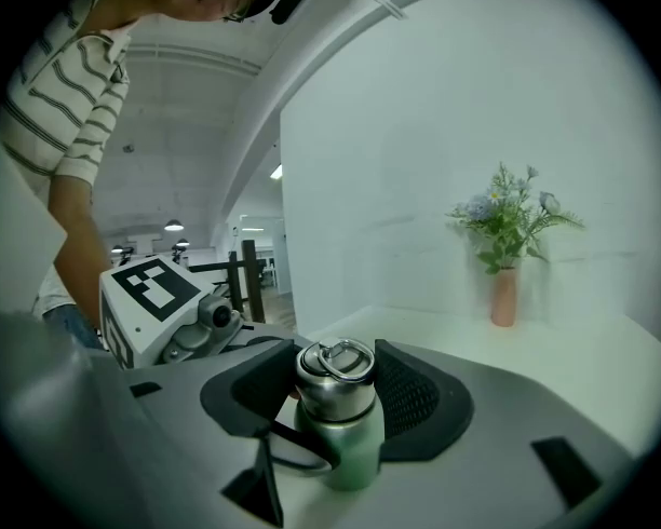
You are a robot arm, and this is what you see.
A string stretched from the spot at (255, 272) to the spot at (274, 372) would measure 2.1 m.
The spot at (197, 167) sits 2.6 m from the camera.
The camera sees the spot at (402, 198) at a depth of 0.5 m.
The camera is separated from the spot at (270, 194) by 4.2 m.
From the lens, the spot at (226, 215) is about 3.4 m away.
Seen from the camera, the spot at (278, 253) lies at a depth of 4.6 m.
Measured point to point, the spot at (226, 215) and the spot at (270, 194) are 1.4 m apart.
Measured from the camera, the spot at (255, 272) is 2.0 m away.
